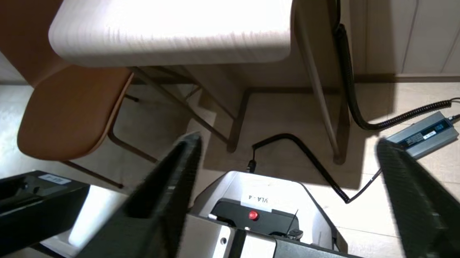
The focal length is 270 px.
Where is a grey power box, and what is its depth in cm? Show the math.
Location: (430, 134)
Endpoints: (415, 123), (430, 151)
Size in pixels = √((430 − 415)² + (151 − 123)²) = 32 px
Actual size ≈ 11.1 cm
Depth = focal length × actual size / size in pixels = 270 × 11.1 / 32 = 93.7 cm
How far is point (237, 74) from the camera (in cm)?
118.2
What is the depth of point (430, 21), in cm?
75.7
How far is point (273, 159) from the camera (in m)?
1.135
